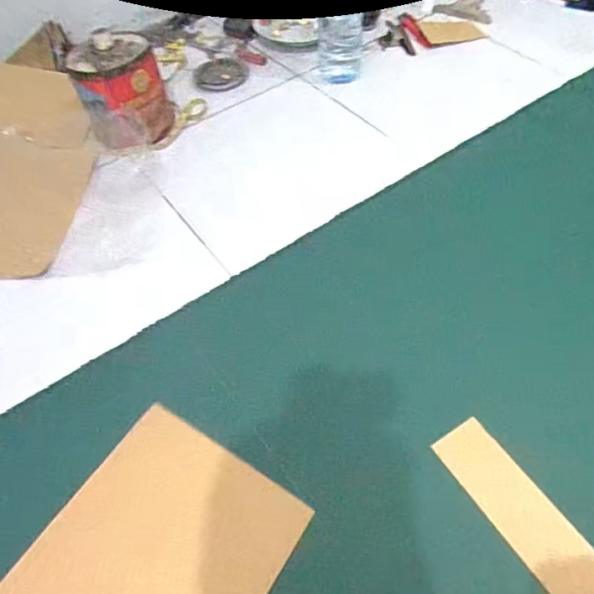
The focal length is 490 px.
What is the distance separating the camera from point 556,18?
3.473 feet

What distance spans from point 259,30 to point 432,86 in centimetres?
41.0

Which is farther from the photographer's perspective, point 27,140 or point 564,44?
point 564,44

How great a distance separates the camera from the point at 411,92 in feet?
3.214

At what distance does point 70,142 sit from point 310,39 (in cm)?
55.0

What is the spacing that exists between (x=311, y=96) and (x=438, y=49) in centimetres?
30.0

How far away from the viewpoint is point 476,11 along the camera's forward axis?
1.068 metres

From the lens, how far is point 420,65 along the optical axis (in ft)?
3.304

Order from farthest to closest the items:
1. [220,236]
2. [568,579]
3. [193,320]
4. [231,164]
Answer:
1. [231,164]
2. [220,236]
3. [193,320]
4. [568,579]

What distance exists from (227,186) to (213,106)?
205 millimetres

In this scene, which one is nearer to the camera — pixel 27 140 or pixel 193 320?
pixel 193 320

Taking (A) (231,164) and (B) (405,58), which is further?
(B) (405,58)

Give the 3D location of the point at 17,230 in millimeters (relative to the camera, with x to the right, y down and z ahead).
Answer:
(-508, -121, 885)

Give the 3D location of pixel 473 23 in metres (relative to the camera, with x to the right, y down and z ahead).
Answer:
(0.381, -0.591, 1.050)

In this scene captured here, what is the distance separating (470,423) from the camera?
22.32 inches

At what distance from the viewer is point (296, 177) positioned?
89.7 cm

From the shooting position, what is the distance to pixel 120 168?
0.810 metres

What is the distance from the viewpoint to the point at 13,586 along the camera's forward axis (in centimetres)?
49.3

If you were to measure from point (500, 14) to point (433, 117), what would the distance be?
1.143ft

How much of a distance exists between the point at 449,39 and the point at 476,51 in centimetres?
6.6

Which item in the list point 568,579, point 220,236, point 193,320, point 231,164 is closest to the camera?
point 568,579

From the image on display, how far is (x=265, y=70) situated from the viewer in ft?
3.346

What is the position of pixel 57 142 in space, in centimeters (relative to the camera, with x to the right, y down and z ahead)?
(-46.5, -30.1, 94.6)
